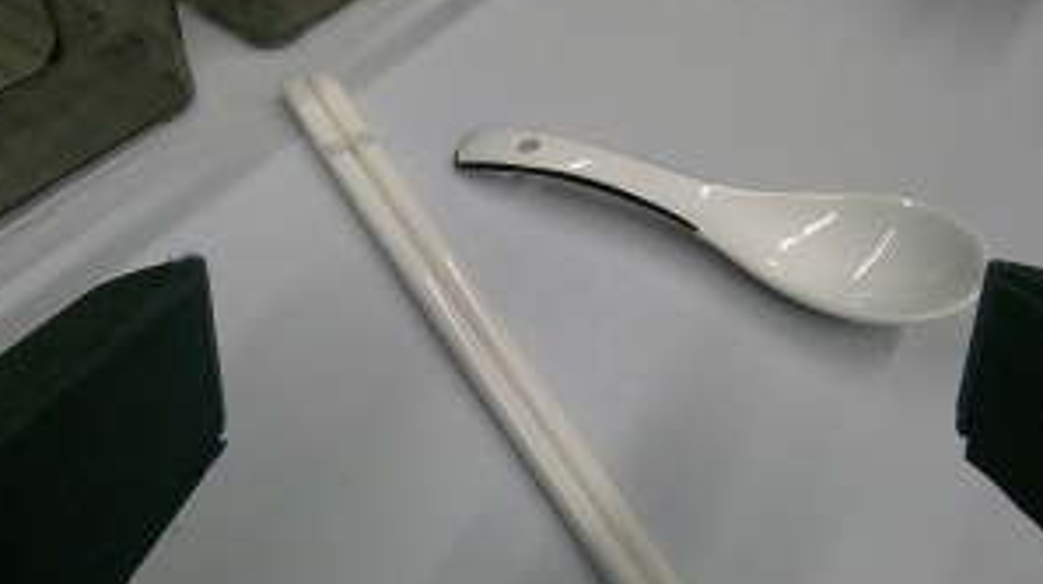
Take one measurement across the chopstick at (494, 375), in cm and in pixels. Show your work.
True size ≈ 1.3 cm
Endpoints: (478, 387), (524, 355)
Size in the image = √((524 - 478)² + (387 - 355)²) = 56 px
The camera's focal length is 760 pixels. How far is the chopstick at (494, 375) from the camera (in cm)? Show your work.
Distance from the camera = focal length × true size / size in the image = 760 × 1.3 / 56 = 17.6 cm
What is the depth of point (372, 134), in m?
0.217
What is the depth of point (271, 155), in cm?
20.8
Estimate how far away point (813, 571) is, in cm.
15.3
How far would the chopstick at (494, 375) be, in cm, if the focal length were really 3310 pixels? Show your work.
Distance from the camera = focal length × true size / size in the image = 3310 × 1.3 / 56 = 76.8 cm
